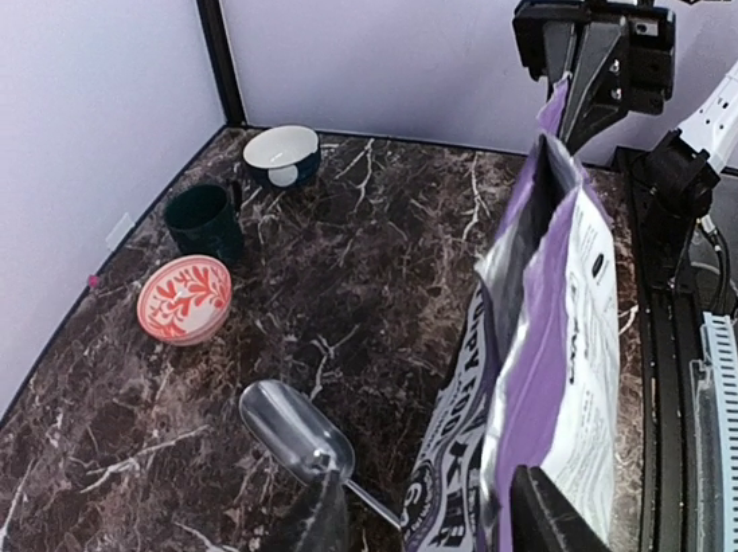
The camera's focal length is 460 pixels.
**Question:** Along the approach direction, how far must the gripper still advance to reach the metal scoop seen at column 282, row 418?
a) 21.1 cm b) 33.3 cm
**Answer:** a

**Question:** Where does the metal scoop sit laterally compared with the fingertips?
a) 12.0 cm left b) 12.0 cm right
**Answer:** a

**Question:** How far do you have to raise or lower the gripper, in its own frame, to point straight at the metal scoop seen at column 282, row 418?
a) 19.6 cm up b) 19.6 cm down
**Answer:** b

